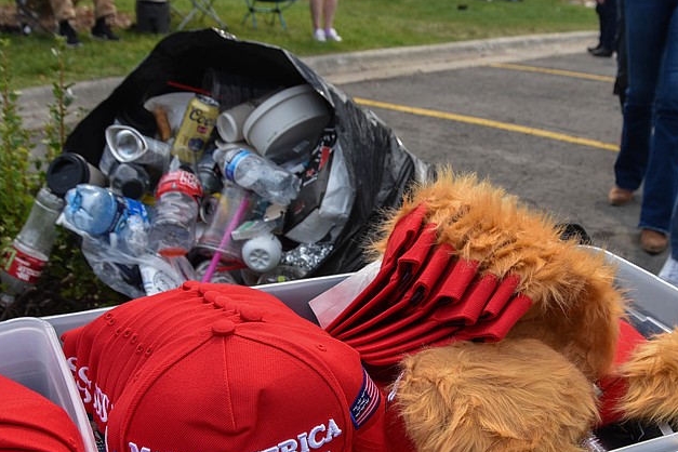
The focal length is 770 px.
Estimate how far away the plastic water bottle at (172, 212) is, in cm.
235.2
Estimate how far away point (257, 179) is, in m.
2.439
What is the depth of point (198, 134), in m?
2.504
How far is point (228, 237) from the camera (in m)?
2.434
